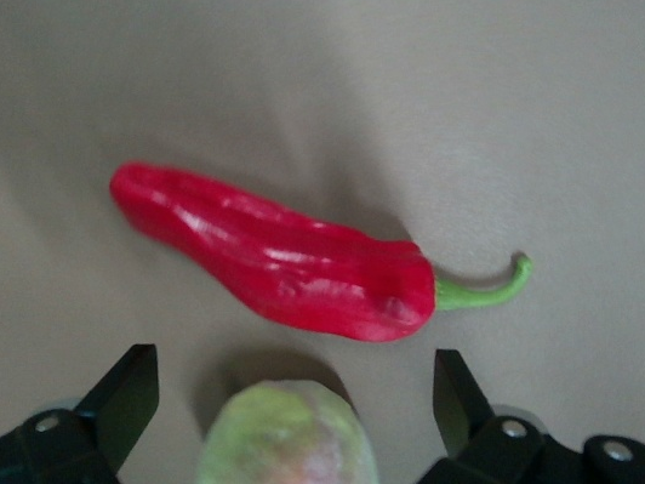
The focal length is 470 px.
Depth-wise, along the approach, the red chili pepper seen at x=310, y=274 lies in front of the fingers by 1.4 centimetres.
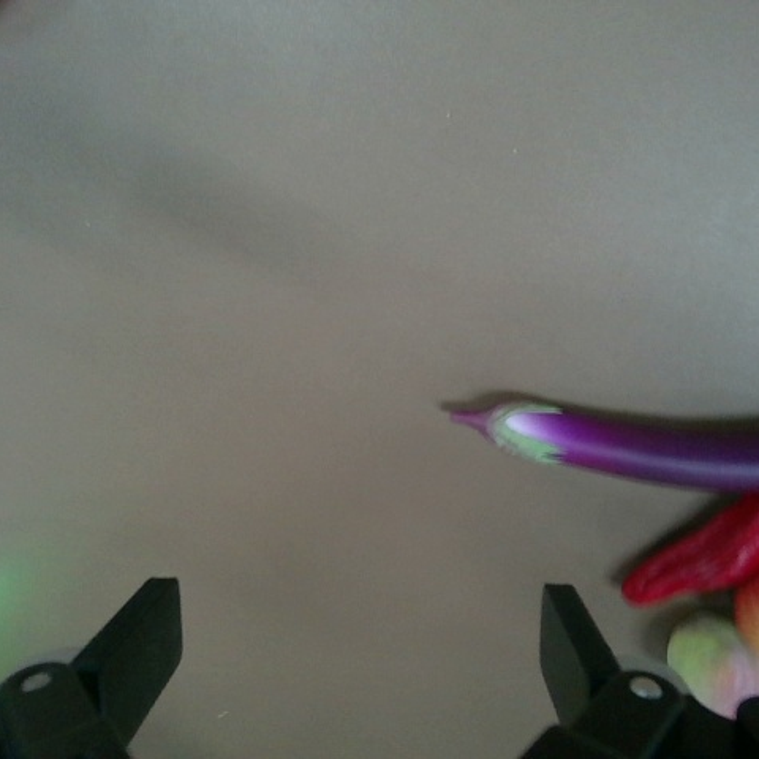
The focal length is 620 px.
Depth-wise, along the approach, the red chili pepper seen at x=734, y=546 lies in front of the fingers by 23.8 centimetres.
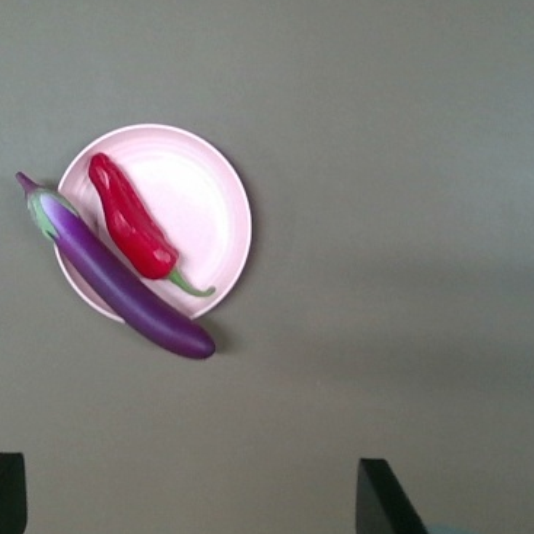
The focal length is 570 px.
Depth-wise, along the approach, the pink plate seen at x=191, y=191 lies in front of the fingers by 41.4 centimetres.
